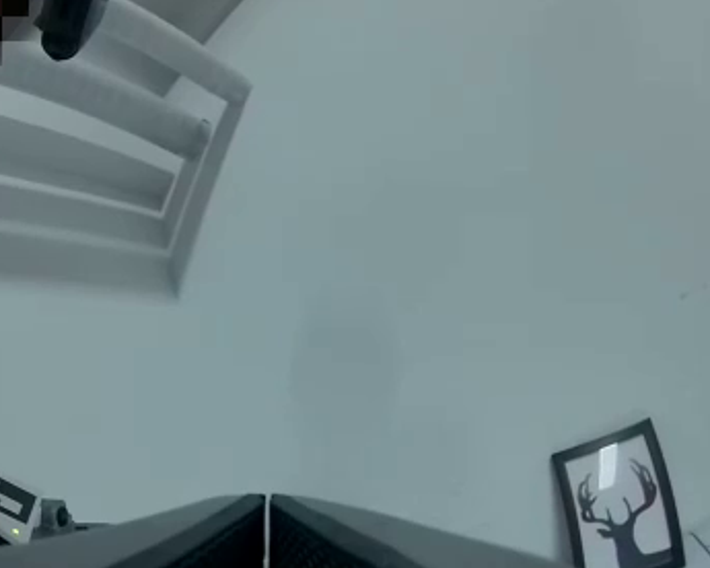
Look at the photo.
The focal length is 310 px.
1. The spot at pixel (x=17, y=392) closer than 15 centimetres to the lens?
No
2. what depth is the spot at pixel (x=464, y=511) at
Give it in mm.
400
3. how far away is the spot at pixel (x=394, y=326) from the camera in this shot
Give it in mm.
524
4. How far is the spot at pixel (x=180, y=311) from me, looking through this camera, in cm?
82.3
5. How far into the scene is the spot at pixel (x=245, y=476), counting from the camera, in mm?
589
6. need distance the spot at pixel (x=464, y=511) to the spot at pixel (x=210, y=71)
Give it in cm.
112.7
